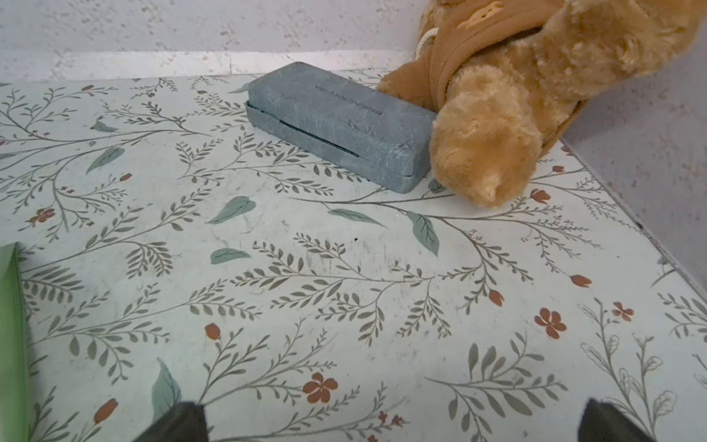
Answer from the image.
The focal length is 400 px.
Q: How far back is point (x=82, y=373) relative to point (x=167, y=419), as seen by the camera? Tell me briefly.
A: With point (x=167, y=419) set to zero depth, point (x=82, y=373) sits at 113 millimetres.
Q: Point (x=295, y=375): less than 400 millimetres from camera? Yes or no?
A: yes
Q: Let me know the depth of point (x=631, y=379). Tell me briefly.
A: From the lens, point (x=631, y=379) is about 190 millimetres away.
Q: Point (x=147, y=231) is less than 100 millimetres from camera, true? Yes or no?
A: no
Q: From the camera's point of view, is point (x=539, y=176) more than 500 millimetres away? Yes or no?
A: no
Q: Taking 140 millimetres as the threshold, is point (x=453, y=197) beyond it from the camera? Yes or no?
A: yes
